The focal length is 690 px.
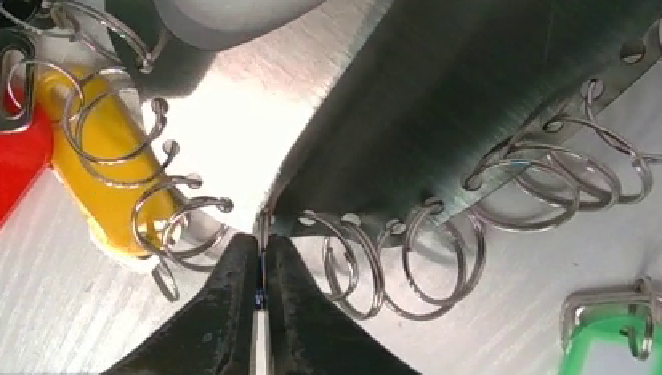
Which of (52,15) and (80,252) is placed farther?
(80,252)

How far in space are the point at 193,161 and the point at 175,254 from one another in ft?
0.09

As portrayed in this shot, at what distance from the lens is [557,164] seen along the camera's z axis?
0.484 feet

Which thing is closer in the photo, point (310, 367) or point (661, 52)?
point (310, 367)

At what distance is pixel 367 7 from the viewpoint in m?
0.14

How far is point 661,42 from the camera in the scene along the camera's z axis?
0.14 m

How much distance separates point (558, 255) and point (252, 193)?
6.9cm

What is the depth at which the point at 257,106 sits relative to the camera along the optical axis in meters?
0.15

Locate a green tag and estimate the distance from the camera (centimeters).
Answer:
(609, 359), 16.2 centimeters

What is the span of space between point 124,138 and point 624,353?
123mm

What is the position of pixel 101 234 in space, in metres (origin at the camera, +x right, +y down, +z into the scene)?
(-0.057, 0.012, 0.167)

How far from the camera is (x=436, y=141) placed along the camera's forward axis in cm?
14.9

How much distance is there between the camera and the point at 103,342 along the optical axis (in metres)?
0.19

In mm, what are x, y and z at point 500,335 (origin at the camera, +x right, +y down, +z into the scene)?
(39, 35, 167)

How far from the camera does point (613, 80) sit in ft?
0.46

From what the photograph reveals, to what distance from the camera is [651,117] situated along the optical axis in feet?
0.46

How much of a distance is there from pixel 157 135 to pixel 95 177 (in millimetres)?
19

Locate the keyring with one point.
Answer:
(637, 318)

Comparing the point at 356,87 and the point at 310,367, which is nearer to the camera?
the point at 310,367
